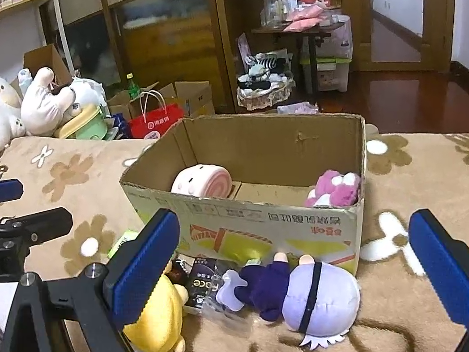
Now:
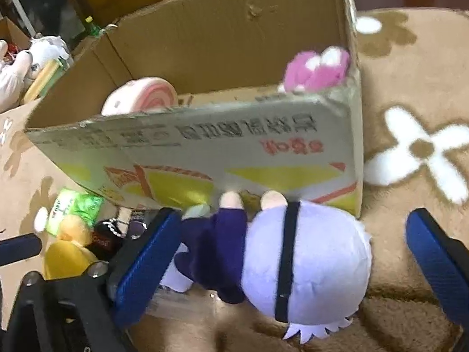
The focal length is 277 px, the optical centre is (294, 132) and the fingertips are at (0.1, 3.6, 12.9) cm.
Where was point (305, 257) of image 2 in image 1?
[323, 290]
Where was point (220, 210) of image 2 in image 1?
[274, 262]
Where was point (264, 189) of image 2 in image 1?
[302, 253]
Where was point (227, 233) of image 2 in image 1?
[277, 275]
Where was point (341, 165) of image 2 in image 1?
[348, 243]
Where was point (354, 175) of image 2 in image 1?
[354, 251]
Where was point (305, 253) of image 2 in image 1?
[324, 289]
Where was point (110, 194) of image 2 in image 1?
[181, 243]
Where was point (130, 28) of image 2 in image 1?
[204, 125]
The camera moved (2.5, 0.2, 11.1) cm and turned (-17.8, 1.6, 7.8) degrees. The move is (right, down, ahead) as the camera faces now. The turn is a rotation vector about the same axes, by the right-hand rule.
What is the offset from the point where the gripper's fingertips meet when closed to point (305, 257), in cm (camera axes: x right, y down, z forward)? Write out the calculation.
Match in image 1: (323, 290)
Lens distortion: too large to triangulate
Depth by eye ≈ 11.1 cm
Right of the camera ≈ 0.5 cm
Down from the camera ≈ 5.4 cm
Offset = (right, down, depth) − fingertips = (0.5, 5.4, 11.1) − (0.1, 3.6, 12.9) = (0.4, 1.8, -1.8) cm
Between the fingers? maybe
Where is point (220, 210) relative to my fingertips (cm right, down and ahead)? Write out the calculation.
Match in image 1: (274, 262)
Lens distortion: significant, but it mostly cancels in the depth
Corrected for the turn = (274, 262) rotated by (17.8, -1.6, -7.8) degrees = (279, 170)
Disparity in x = 279 − 220 = 59 px
Pixels from centre = 279 − 294 = -15 px
Depth = (focal length × move right − pixels from centre × move ahead) ÷ disparity = (277 × 2.5 − (-15) × 11.1) ÷ 59 = (692.5 − (-166.5)) ÷ 59 = 859 ÷ 59 = 14.6 cm
Right of the camera ≈ -4.0 cm
Down from the camera ≈ 4.3 cm
Offset = (right, down, depth) − fingertips = (-4.0, 4.3, 14.6) − (0.1, 3.6, 12.9) = (-4.1, 0.7, 1.7) cm
Between the fingers? maybe
